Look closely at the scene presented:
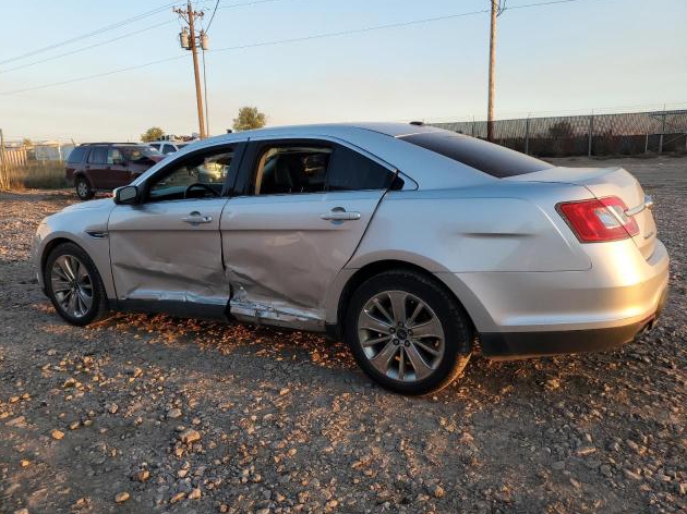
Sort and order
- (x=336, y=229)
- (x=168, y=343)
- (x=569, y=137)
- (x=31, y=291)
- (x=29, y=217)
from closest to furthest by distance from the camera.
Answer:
(x=336, y=229) → (x=168, y=343) → (x=31, y=291) → (x=29, y=217) → (x=569, y=137)

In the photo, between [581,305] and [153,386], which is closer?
[581,305]

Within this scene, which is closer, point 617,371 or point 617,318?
point 617,318

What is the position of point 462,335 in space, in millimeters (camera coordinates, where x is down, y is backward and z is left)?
(424, -3079, -641)

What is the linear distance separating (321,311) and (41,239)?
286cm

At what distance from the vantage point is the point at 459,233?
3.01 metres

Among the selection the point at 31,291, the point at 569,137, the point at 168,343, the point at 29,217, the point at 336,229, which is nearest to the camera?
the point at 336,229

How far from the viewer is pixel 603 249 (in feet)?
9.18

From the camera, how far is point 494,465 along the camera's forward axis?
2.68m

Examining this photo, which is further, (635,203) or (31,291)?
(31,291)

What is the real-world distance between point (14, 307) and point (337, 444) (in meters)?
4.13

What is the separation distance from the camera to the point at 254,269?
12.6 ft

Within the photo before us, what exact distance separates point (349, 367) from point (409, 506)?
148 cm

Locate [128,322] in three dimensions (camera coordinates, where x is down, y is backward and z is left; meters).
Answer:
(0.57, -4.98, 1.87)

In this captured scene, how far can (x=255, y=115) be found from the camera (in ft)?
186

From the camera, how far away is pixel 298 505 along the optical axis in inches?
95.8

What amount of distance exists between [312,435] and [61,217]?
10.5 ft

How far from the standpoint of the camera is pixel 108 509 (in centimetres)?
244

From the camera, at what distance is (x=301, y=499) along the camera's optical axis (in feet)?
8.12

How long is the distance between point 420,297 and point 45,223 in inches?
141

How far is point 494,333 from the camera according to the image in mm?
2985

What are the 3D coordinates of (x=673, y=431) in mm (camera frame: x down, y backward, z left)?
(875, -2871, -1649)

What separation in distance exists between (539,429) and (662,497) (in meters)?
0.67
